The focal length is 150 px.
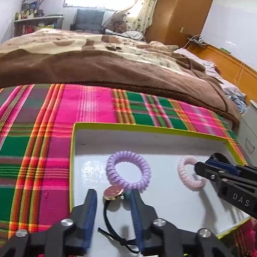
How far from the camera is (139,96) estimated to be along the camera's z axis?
33.3 centimetres

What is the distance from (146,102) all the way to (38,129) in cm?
21.9

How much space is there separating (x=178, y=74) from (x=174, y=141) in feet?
2.664

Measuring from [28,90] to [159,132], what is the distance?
0.832ft

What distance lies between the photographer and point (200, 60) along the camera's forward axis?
1551mm

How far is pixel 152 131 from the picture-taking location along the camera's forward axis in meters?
0.205

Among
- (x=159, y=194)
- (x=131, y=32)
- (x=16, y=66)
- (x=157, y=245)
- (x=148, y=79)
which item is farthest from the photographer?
(x=131, y=32)

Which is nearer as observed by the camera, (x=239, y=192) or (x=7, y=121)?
(x=239, y=192)

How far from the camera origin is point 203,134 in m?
0.236

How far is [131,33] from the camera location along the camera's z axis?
7.510 ft

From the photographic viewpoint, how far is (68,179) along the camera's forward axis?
0.479ft

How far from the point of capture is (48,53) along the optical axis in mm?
560

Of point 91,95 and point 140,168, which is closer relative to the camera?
point 140,168

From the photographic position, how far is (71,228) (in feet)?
0.212

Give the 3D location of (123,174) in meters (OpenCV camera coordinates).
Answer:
(-0.005, 0.053, 0.169)

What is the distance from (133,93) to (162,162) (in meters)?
0.188

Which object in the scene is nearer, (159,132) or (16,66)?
(159,132)

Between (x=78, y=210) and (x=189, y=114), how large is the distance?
0.331 metres

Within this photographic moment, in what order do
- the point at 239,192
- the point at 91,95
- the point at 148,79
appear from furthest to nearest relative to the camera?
the point at 148,79
the point at 91,95
the point at 239,192

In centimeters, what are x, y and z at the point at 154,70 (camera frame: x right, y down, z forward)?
(14.5, -31.9, 78.1)

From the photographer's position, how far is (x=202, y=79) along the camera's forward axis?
1.079 metres

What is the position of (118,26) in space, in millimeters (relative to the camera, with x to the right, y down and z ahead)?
(-116, -1765, 2173)

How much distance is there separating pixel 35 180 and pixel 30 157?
0.110ft
